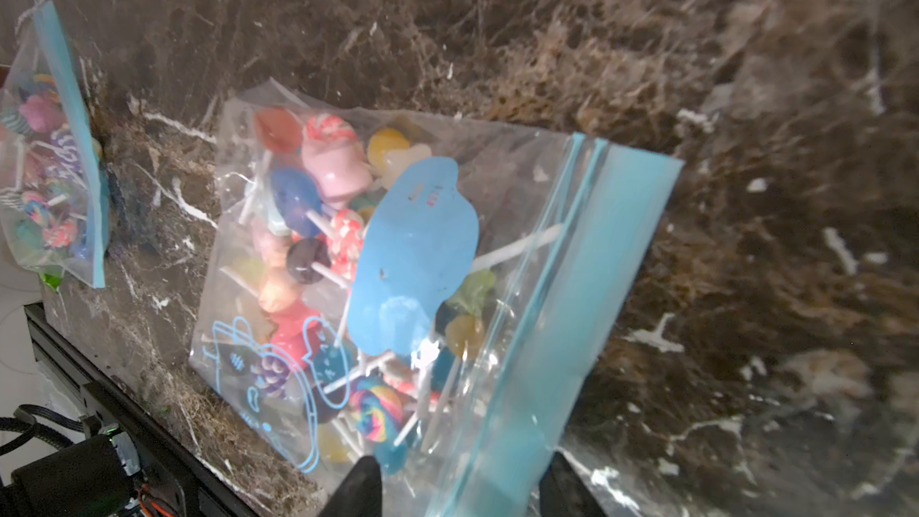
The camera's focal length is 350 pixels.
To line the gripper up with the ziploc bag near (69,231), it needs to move 28 cm to the left.
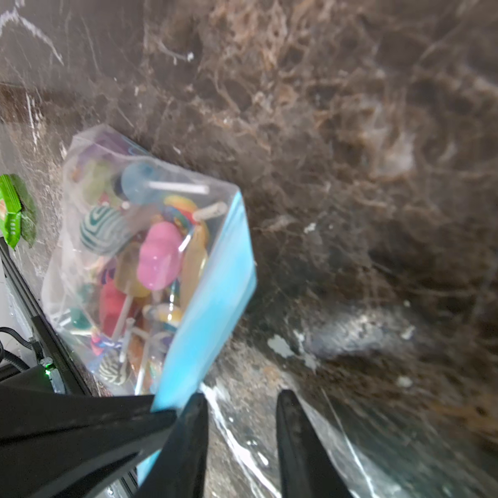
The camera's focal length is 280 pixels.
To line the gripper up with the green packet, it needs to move 28 cm to the left.
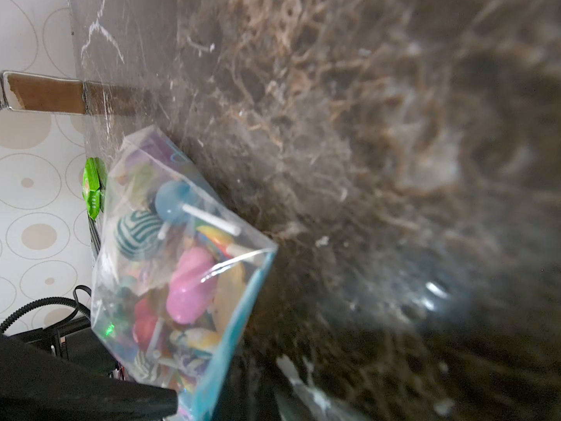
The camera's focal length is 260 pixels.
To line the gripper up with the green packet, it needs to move 21 cm to the left.
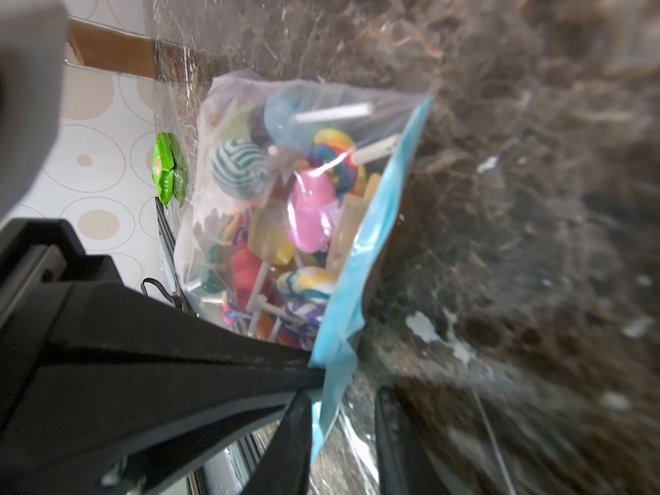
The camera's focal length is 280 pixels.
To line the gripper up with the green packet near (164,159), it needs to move 22 cm to the left.
